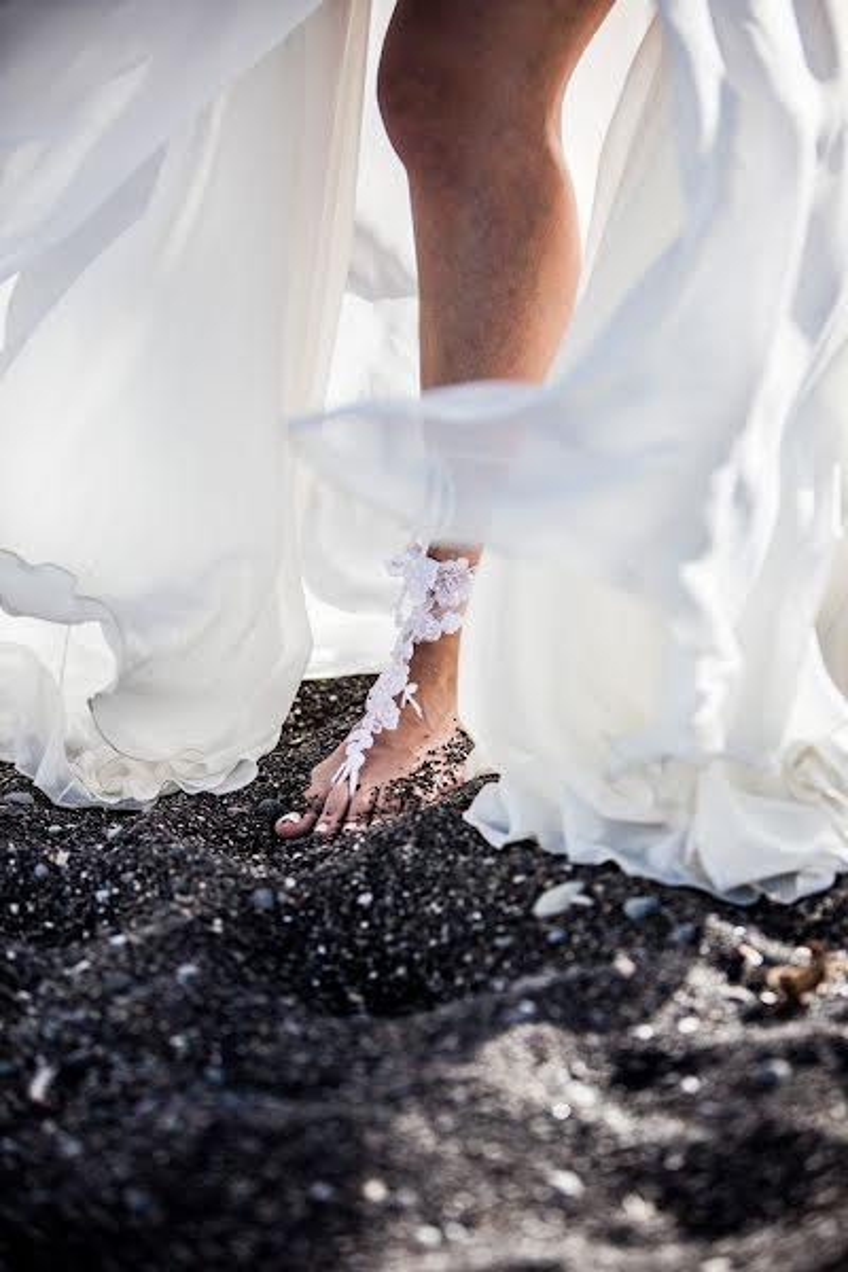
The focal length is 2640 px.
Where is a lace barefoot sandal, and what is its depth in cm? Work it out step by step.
Pixel: (414, 626)
Edges: (350, 793), (450, 558)
Apparent span = √((450 − 350)² + (793 − 558)²) = 255 px
Actual span ≈ 16.5 cm
Distance from the camera = focal length × actual span / apparent span = 2640 × 16.5 / 255 = 170.8 cm
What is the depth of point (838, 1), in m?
1.494
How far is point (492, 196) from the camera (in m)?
1.642
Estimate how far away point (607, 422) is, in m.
1.434
